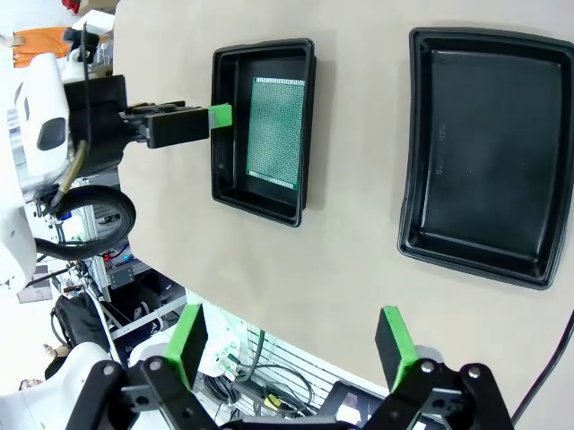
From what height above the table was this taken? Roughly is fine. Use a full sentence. The camera is 28 cm above the table.
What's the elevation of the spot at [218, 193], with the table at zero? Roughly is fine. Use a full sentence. The spot at [218, 193] is 3 cm above the table.
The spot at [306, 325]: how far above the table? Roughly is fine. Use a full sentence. The spot at [306, 325] is 0 cm above the table.
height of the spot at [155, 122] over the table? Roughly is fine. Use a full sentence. Measured up from the table, the spot at [155, 122] is at 14 cm.
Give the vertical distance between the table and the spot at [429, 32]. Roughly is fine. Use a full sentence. Relative to the table, the height of the spot at [429, 32] is 3 cm.
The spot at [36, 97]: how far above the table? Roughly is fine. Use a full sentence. Relative to the table, the height of the spot at [36, 97] is 24 cm.
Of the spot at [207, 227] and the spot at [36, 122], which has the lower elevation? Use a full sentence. The one that's lower is the spot at [207, 227].
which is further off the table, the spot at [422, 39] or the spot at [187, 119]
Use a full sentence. Of the spot at [422, 39] and the spot at [187, 119], the spot at [187, 119] is higher.
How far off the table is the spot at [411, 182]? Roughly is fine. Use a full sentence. The spot at [411, 182] is 3 cm above the table.
